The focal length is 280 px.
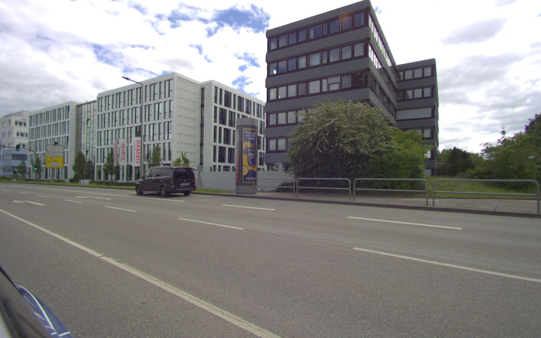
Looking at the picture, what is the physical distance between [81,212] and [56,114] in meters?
75.9

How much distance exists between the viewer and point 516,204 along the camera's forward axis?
34.3ft

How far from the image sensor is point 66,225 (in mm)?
8096

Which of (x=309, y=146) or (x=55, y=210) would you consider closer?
(x=55, y=210)

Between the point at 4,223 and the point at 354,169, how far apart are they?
52.0 feet

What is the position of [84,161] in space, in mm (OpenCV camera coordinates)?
(-35028, -1380, 52642)

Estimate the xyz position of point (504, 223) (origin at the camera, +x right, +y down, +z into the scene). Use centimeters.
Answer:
(612, 139, 750)

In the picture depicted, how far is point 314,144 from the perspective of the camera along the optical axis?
17.9 meters

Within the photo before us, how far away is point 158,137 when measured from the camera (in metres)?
49.1

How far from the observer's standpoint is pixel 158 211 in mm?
11004

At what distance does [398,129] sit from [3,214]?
20.2 m

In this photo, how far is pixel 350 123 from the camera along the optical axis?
1861 cm

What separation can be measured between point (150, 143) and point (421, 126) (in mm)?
46636

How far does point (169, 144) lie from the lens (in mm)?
47900

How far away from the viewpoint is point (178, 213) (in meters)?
10.3

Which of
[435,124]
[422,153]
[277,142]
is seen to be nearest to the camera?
[422,153]

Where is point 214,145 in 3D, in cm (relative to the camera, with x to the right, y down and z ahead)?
(-1006, -414, 5120)

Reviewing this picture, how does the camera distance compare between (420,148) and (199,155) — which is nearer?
(420,148)

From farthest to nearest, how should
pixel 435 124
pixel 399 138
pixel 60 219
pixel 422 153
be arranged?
1. pixel 435 124
2. pixel 399 138
3. pixel 422 153
4. pixel 60 219

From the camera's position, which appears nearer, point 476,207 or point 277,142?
point 476,207

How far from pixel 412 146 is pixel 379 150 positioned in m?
1.85

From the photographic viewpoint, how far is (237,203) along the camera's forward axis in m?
13.2

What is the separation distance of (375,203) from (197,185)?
1033 cm
